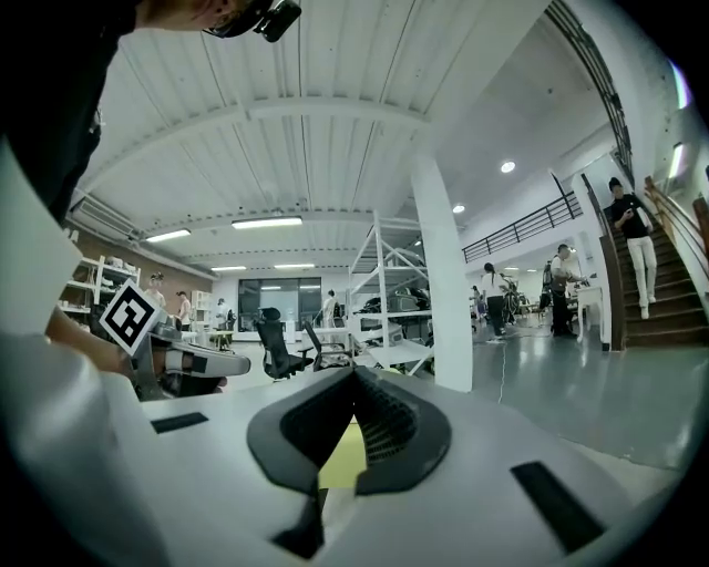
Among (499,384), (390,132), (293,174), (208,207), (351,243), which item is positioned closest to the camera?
(499,384)

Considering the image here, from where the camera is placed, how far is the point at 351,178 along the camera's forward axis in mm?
2157

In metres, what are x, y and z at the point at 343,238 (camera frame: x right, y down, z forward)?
(-0.311, -1.198, 4.161)

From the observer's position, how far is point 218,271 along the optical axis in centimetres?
460.1

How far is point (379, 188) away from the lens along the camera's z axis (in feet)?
7.830

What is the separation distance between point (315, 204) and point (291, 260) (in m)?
2.472

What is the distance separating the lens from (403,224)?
1585 mm

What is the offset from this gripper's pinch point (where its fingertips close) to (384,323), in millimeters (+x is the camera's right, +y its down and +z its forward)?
(244, 264, 1240)

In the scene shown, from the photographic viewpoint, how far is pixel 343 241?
4.364 meters

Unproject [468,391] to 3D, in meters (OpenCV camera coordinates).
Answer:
(0.946, 0.897, 1.118)

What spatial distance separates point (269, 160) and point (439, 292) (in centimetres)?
240.5

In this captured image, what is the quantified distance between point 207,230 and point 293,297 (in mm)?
2986

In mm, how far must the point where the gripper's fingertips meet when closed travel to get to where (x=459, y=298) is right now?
1416

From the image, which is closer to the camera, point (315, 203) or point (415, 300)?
point (415, 300)

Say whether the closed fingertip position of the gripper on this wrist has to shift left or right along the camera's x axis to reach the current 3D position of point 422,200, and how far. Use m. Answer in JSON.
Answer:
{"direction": "right", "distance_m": 0.654}

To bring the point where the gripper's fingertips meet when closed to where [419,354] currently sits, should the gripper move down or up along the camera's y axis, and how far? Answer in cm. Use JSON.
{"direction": "down", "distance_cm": 61.2}

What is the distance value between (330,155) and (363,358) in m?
3.264

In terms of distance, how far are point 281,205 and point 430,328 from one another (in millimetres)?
4533

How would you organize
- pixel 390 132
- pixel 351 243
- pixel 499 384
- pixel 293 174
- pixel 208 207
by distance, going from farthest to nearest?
1. pixel 351 243
2. pixel 208 207
3. pixel 293 174
4. pixel 390 132
5. pixel 499 384

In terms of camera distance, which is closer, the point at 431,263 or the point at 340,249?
the point at 431,263

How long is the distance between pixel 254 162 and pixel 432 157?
6.964ft

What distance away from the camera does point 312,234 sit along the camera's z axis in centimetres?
377.7

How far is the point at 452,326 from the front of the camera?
47.29 inches

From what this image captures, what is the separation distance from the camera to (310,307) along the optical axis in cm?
510.7

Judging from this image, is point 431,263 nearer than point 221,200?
Yes

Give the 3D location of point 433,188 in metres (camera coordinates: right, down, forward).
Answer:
(0.750, -0.938, 1.401)

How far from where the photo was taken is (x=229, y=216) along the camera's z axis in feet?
8.435
